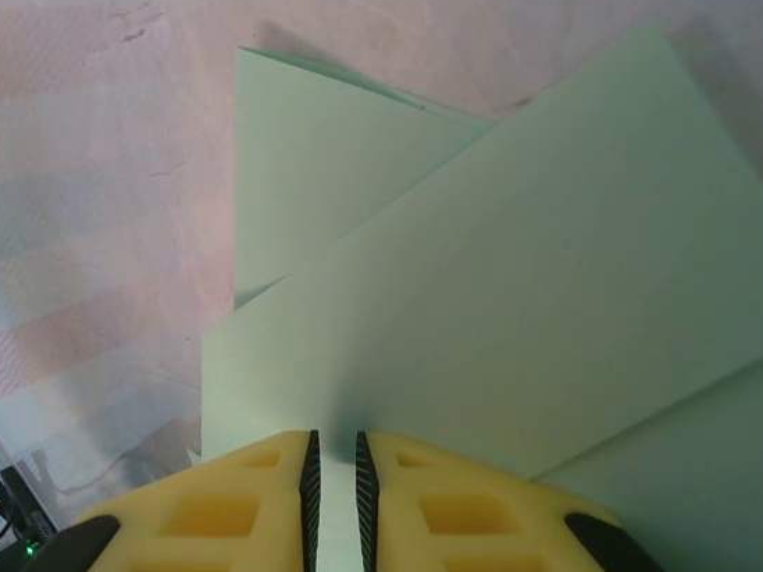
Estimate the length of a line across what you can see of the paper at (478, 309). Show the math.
Physical span ≈ 3.7 cm
Edges: (402, 197), (576, 452)
Apparent span = √((576 − 402)² + (452 − 197)²) = 309 px
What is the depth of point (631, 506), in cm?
6.2
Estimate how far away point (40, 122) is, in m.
0.16
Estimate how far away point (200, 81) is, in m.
0.10
